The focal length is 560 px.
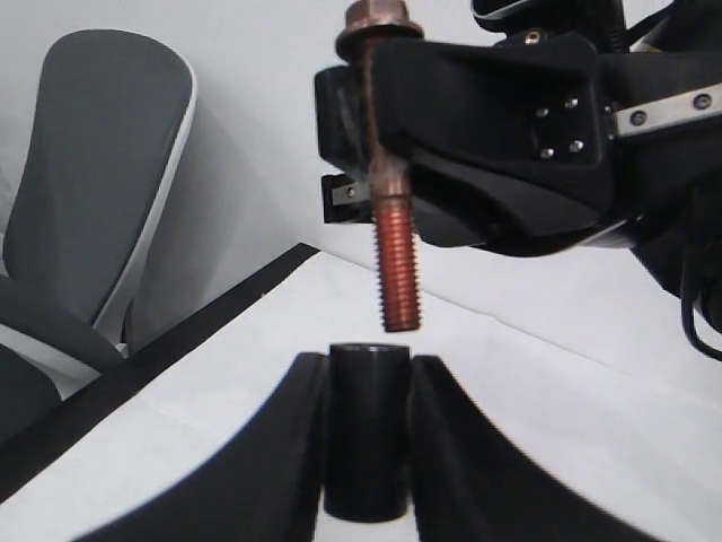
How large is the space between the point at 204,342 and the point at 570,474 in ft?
1.287

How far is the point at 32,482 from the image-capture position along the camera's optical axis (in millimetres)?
426

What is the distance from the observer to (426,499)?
9.5 cm

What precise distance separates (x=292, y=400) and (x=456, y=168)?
65 millimetres

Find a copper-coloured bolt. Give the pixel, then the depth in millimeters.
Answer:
(395, 260), 118 millimeters

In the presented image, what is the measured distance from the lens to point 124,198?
65.6 centimetres

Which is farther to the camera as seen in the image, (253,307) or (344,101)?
(253,307)

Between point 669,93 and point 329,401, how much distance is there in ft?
0.380

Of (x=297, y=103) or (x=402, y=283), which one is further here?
(x=297, y=103)

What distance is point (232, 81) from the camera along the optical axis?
78.0cm

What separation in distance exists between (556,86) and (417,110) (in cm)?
5.0

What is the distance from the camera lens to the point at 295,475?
7.5 centimetres

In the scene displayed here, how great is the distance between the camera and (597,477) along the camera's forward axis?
1.792 feet

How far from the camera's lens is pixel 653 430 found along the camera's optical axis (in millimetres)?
624

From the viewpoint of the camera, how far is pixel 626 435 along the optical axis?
0.608 metres

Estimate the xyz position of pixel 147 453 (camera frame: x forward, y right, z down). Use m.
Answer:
(0.468, -0.179, 0.172)

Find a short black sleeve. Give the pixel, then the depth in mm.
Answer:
[368,452], 102 mm

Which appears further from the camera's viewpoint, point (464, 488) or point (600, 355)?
point (600, 355)

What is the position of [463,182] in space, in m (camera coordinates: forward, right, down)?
(0.138, 0.025, -0.016)
